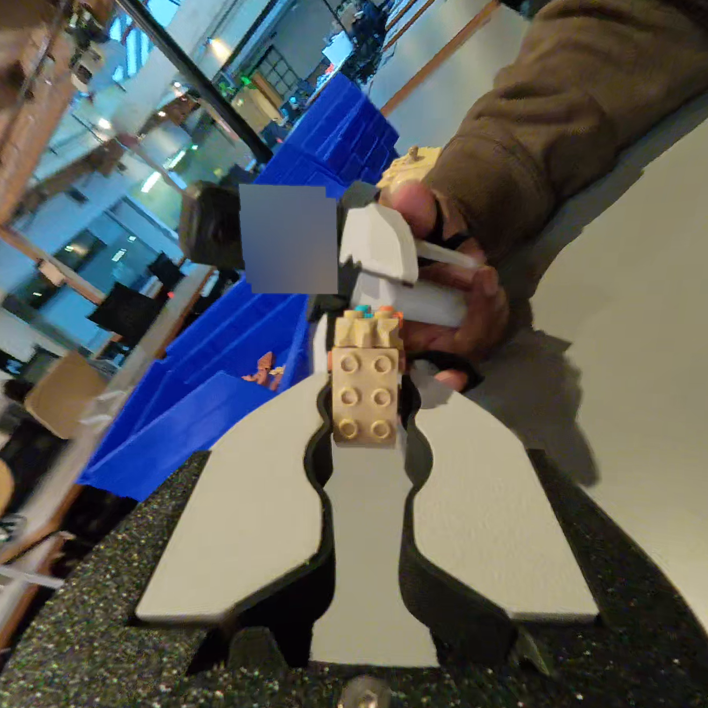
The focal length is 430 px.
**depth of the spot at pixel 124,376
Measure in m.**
2.344 metres.

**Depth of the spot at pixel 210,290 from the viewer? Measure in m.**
About 3.277 metres.

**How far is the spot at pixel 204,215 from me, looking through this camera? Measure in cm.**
Close to 25.8 centimetres.

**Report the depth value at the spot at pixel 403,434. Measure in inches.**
The camera is 11.7 inches from the spot at pixel 403,434.

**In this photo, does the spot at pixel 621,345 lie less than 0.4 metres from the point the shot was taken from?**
Yes

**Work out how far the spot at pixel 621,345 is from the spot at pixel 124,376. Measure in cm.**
The distance is about 251.8 centimetres.

